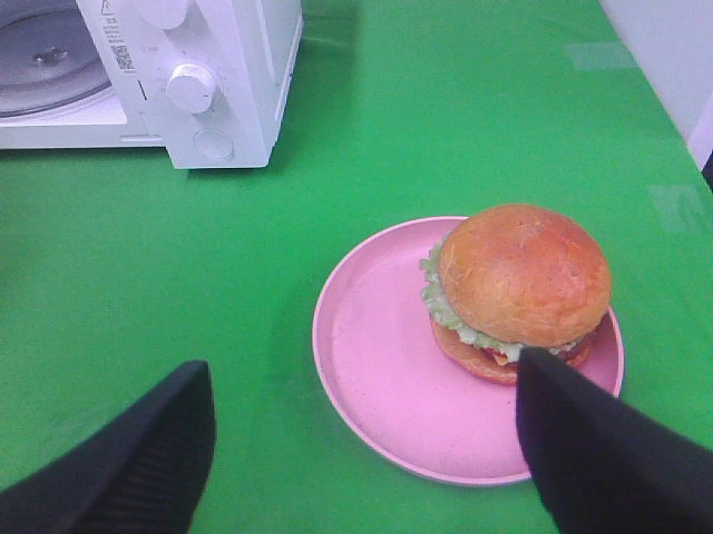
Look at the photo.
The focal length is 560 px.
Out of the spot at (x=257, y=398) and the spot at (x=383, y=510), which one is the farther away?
spot at (x=257, y=398)
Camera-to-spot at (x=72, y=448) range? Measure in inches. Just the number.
2.8
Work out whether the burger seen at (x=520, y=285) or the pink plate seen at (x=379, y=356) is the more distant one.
pink plate
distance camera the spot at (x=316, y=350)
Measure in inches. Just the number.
15.3
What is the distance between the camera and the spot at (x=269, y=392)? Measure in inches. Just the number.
15.5
